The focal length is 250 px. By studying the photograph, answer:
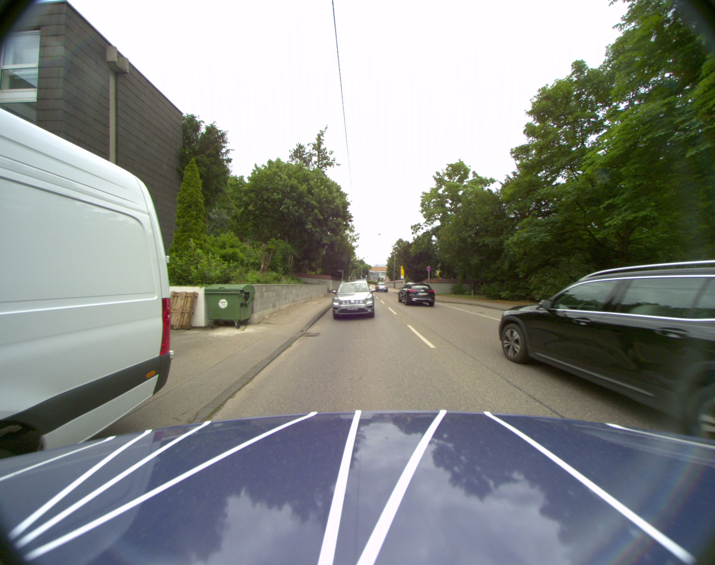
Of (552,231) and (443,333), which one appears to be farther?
(552,231)

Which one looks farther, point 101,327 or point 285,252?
point 285,252

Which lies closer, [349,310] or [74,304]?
[74,304]

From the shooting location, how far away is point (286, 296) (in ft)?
43.4

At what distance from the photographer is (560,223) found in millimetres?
12619

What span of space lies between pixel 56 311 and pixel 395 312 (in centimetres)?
1196

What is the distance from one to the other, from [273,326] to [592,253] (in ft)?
65.9

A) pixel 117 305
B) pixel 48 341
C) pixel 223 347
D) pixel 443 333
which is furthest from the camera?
pixel 443 333

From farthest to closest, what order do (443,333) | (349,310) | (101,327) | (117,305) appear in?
(349,310) → (443,333) → (117,305) → (101,327)

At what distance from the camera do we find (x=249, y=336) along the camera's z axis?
7.66 meters

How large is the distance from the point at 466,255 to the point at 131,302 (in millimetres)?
23842

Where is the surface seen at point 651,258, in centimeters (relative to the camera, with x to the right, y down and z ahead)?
(1696, -154, 1457)

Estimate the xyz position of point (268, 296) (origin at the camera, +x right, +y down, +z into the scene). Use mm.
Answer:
(-3822, 485, 10612)

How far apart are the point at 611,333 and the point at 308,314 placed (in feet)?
35.8

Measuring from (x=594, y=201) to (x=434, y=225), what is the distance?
18.4 meters

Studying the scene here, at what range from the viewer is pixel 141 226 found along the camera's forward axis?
2429 mm

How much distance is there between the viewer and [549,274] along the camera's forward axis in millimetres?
15985

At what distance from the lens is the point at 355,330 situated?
29.0 ft

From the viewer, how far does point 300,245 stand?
26444 mm

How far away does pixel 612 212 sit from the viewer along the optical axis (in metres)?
11.2

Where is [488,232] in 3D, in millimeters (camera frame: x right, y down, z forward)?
(11115, -4514, 21456)

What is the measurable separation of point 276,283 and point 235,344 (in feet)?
32.8

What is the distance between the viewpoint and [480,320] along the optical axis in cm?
1090
